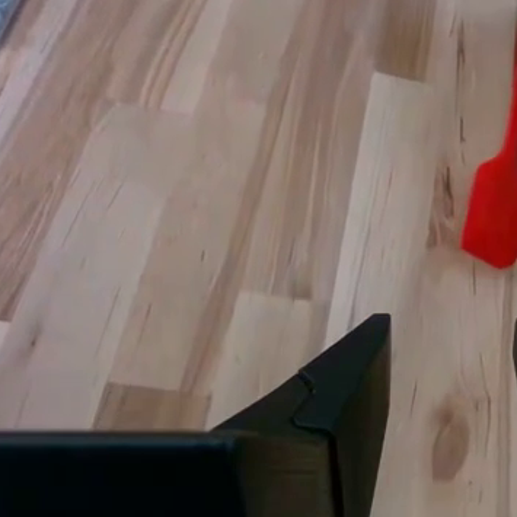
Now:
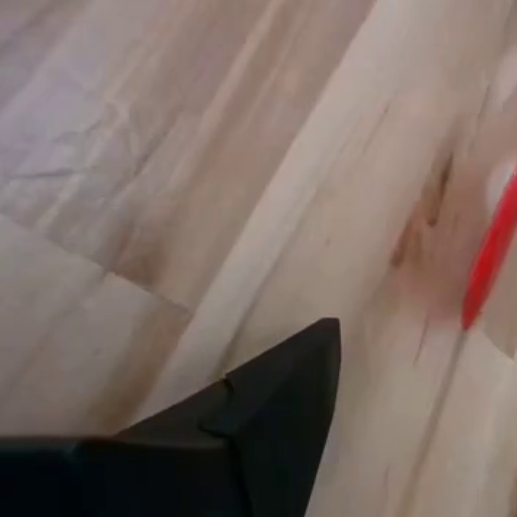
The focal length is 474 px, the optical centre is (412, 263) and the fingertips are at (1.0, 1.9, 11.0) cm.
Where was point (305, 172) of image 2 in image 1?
[357, 227]
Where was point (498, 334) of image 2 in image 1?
out of view
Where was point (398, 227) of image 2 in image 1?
[424, 228]
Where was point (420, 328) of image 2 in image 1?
[469, 276]
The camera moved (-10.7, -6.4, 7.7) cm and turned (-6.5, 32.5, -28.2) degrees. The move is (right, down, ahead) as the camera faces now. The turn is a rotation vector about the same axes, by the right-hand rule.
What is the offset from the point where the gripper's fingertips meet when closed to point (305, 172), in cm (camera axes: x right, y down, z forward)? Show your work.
Same point in image 1: (357, 227)
Lens distortion: small
Without the rotation = (357, 227) rotated by (6.5, -32.5, 28.2) degrees = (86, 50)
Parallax in x = 86 − 305 = -219 px
Pixels from centre = 86 − 412 = -326 px
Depth = (focal length × move right − pixels from centre × move ahead) / parallax = (474 × (-10.7) − (-326) × 7.7) / (-219) = (-5071.8 − (-2510.2)) / (-219) = -2561.6 / (-219) = 11.7 cm
Right of the camera = (x − centre x) × depth / focal length = (305 − 412) × 11.7 / 474 = -2.6 cm
Down from the camera = (y − centre y) × depth / focal length = (172 − 263) × 11.7 / 474 = -2.2 cm
Offset = (right, down, depth) − fingertips = (-2.6, -2.2, 11.7) − (1.0, 1.9, 11.0) = (-3.6, -4.1, 0.7) cm
Between the fingers? no
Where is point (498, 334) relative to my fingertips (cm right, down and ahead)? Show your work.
Same point in image 1: out of view, so can't triangulate
Depth by eye ≈ 19.5 cm
Right of the camera = (x − centre x) × depth / focal length = (498 − 412) × 19.5 / 474 = 3.5 cm
Down from the camera = (y − centre y) × depth / focal length = (334 − 263) × 19.5 / 474 = 2.9 cm
Offset = (right, down, depth) − fingertips = (3.5, 2.9, 19.5) − (1.0, 1.9, 11.0) = (2.5, 1.0, 8.5) cm
Between the fingers? no
